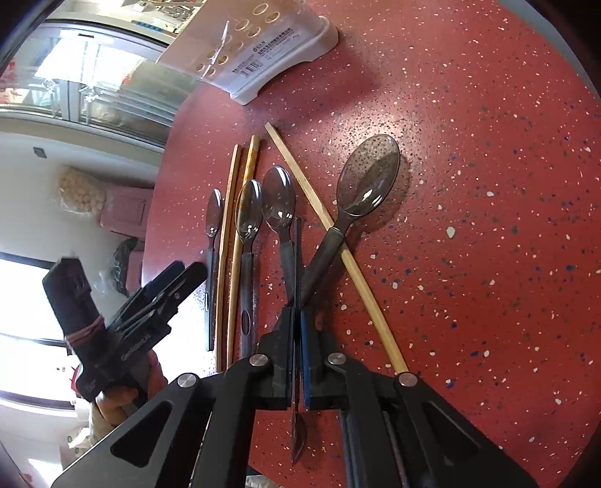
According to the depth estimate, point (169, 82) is 0.591 m from the camera.
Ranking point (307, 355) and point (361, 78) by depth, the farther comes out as point (361, 78).
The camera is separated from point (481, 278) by 0.080 m.
